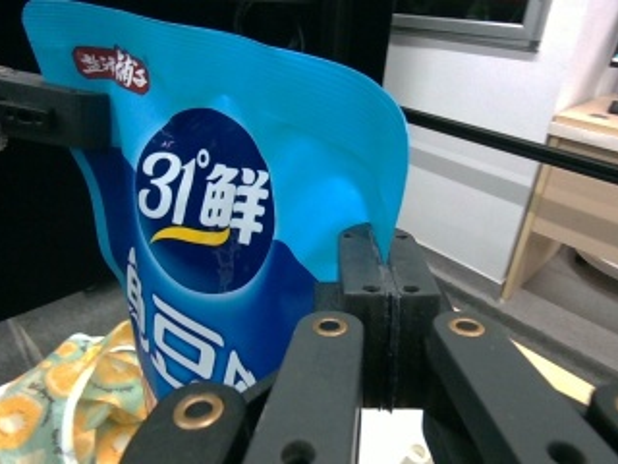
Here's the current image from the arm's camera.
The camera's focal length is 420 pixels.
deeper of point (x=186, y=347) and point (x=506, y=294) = Point (x=506, y=294)
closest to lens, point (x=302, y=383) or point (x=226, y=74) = Point (x=302, y=383)
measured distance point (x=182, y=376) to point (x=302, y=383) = 15.5 centimetres
